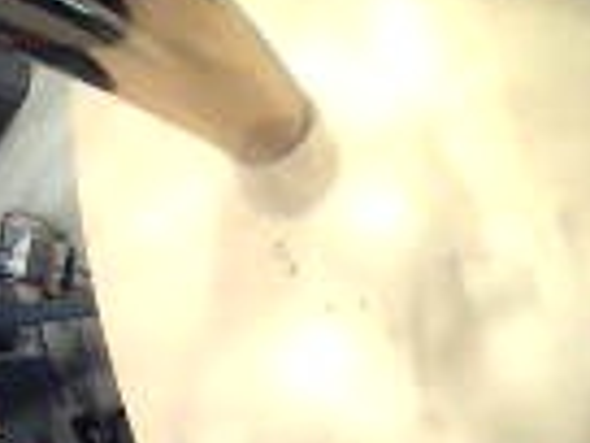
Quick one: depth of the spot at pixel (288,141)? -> Around 31.9 cm.
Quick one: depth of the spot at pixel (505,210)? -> Around 26.5 cm.
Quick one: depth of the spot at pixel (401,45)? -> Around 32.1 cm.
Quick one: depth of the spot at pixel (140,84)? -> Around 18.2 cm.
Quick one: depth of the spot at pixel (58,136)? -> Around 172.8 cm.
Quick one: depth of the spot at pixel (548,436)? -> Around 21.1 cm.
